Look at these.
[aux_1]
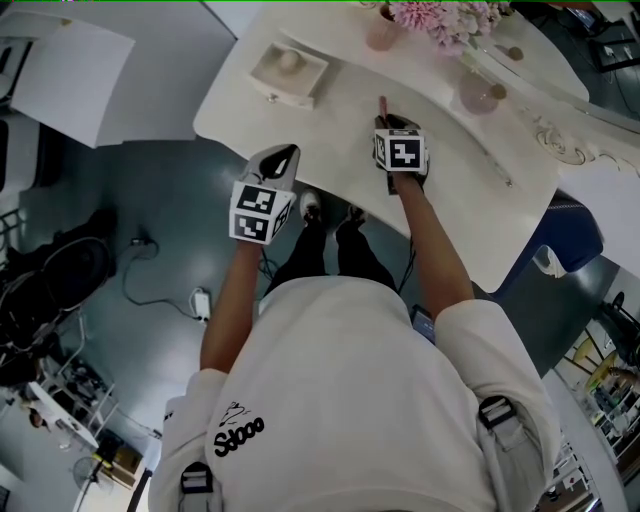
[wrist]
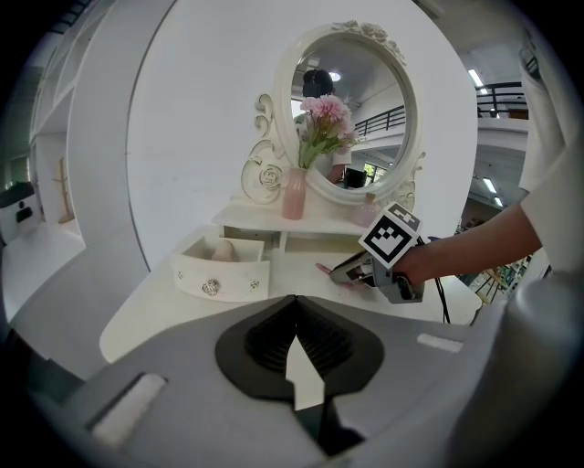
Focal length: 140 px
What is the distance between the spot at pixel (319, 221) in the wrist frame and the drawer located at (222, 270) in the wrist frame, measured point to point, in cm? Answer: 28.0
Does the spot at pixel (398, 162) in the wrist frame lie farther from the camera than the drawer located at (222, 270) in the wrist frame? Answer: Yes.
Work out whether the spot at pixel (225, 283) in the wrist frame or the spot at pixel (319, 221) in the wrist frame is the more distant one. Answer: spot at pixel (319, 221) in the wrist frame
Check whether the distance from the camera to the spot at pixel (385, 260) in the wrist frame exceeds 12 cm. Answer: Yes.
